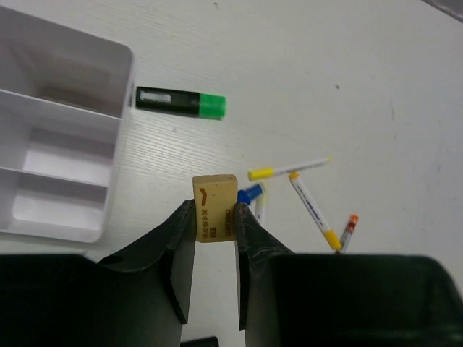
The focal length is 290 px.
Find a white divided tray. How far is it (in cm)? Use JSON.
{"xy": [66, 77], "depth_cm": 25.6}
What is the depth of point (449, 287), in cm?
3.1
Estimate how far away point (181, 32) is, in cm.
35.0
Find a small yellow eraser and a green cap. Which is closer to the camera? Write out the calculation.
Small yellow eraser: pixel (214, 191), depth ≈ 13.7 cm
Green cap: pixel (213, 105), depth ≈ 33.8 cm
Comparison: 13.7 < 33.8
Answer: small yellow eraser
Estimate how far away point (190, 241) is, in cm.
12.4
